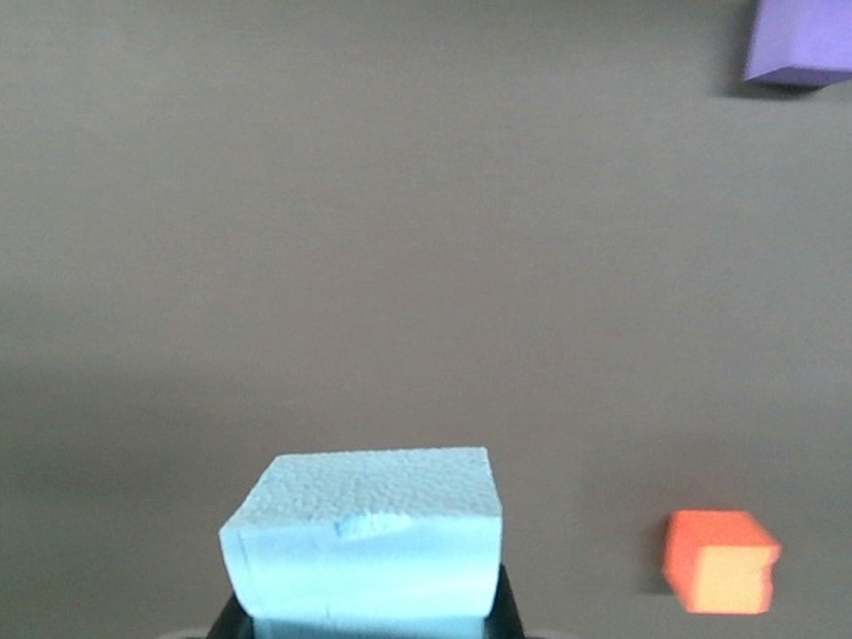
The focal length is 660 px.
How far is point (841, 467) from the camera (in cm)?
56.0
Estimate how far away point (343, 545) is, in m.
0.134
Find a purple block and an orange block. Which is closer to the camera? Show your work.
Purple block: pixel (827, 21), depth ≈ 41.9 cm
Orange block: pixel (722, 552), depth ≈ 51.8 cm
Comparison: 41.9 < 51.8
Closer: purple block
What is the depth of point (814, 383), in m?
0.541
